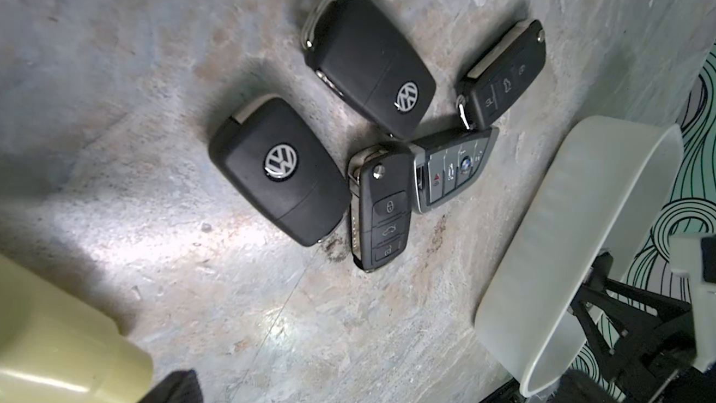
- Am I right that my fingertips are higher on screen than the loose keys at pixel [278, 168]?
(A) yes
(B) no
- (B)
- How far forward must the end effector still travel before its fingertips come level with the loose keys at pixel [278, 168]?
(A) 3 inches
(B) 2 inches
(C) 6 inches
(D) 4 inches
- (B)
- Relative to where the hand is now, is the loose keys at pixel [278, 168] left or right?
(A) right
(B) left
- (B)
